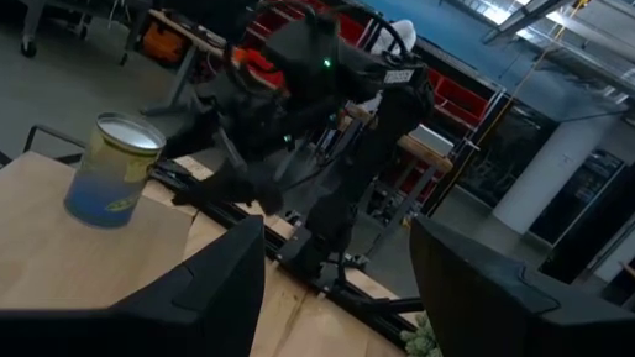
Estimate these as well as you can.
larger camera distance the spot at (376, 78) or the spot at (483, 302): spot at (376, 78)
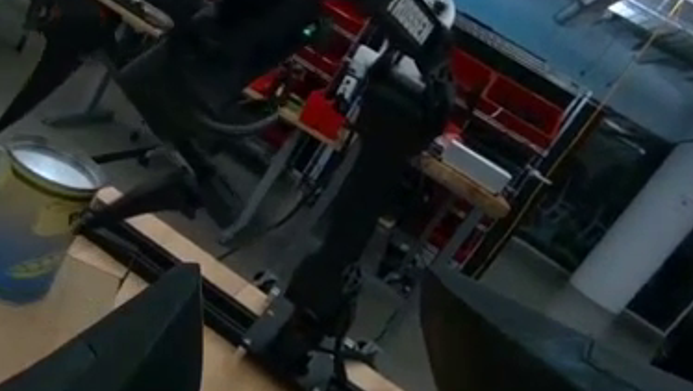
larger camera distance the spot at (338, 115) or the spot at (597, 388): spot at (338, 115)
